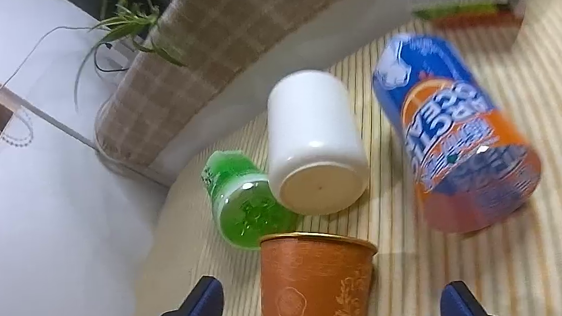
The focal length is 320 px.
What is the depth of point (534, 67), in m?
0.182
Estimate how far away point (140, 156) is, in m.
0.548
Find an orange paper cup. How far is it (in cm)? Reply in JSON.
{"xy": [315, 277], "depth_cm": 15.8}
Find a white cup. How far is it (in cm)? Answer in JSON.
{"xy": [318, 163], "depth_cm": 19.8}
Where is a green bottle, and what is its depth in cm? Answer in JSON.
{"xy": [246, 207], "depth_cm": 24.9}
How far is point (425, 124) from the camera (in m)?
0.148
